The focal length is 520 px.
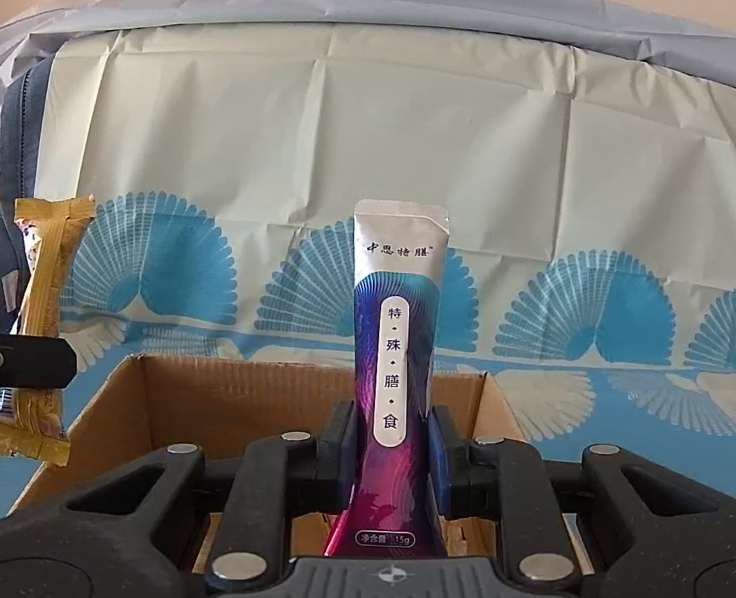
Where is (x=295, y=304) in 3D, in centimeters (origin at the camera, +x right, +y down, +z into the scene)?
(-8.8, 0.7, 63.2)

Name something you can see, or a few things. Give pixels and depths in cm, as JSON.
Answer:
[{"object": "cream-and-blue fan-patterned sheet", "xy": [713, 440], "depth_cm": 49.3}, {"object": "yellow pack", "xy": [40, 328], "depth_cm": 17.0}, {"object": "purple-and-silver sachet", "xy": [396, 341], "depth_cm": 14.9}]

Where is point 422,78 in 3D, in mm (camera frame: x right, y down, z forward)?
(66, -274, 605)

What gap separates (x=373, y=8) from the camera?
59.7cm

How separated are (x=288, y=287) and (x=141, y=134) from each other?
278mm

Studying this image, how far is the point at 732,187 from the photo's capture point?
617 mm

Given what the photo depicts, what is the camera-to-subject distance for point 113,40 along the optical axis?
0.598m

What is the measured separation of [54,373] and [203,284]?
18.64 inches

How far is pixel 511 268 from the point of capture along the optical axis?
640 millimetres

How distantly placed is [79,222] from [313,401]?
0.769 feet

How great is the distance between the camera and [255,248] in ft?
2.042

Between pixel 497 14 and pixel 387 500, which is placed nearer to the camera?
pixel 387 500

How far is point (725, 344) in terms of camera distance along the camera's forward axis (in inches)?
25.84

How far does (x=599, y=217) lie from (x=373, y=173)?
0.300 m

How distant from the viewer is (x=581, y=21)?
2.100 feet

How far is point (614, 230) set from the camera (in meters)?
0.632

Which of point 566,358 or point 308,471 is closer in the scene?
point 308,471

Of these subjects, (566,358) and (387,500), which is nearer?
(387,500)
